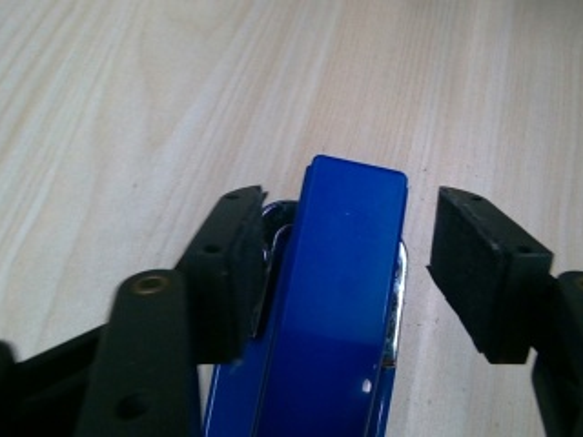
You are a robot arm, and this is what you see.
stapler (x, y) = [339, 308]
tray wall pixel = No tray wall in this image
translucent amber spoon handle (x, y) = Not in frame
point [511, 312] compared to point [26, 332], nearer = Point [511, 312]
